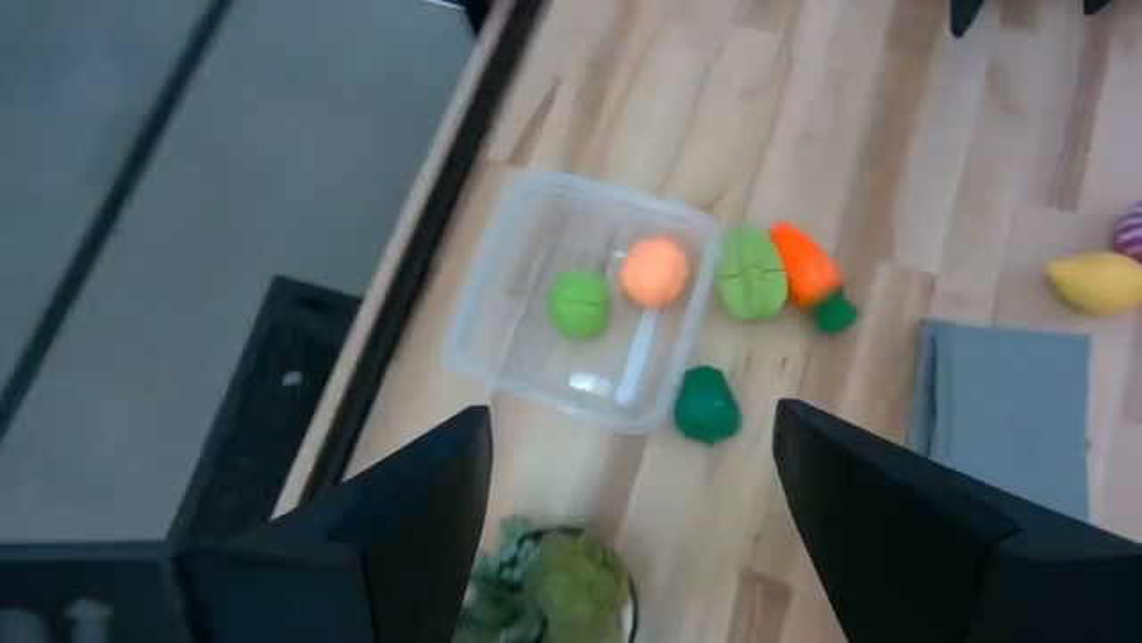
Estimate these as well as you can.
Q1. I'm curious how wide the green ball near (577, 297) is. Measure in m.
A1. 0.047 m

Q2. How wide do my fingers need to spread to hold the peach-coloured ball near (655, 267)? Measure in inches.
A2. 2.0 in

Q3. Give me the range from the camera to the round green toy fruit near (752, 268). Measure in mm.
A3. 434 mm

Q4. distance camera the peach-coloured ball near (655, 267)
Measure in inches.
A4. 17.1 in

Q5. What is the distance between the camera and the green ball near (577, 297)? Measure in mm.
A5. 444 mm

